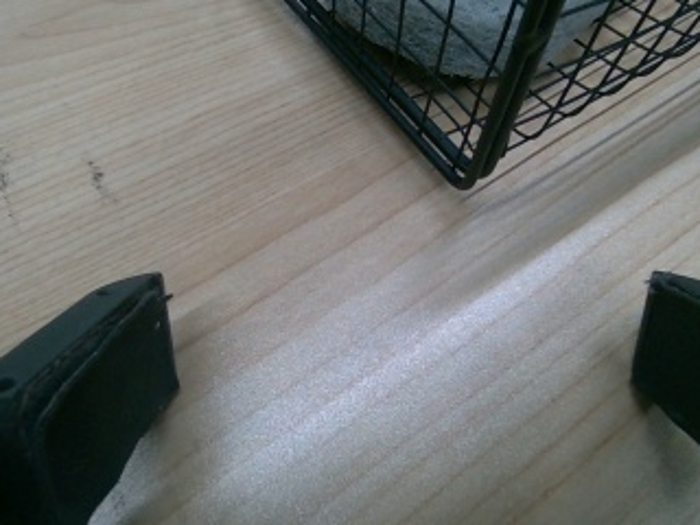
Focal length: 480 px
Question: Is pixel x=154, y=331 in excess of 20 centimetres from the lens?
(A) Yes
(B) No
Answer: B

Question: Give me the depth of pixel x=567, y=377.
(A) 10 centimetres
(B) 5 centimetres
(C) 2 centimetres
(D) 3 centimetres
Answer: A

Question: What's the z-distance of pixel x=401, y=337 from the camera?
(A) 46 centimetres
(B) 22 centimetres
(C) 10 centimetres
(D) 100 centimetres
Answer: C

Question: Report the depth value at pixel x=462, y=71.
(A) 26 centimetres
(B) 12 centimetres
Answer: B

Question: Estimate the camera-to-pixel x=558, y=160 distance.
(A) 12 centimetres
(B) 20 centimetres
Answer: A

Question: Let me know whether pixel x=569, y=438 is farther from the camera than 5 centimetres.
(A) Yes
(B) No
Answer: A

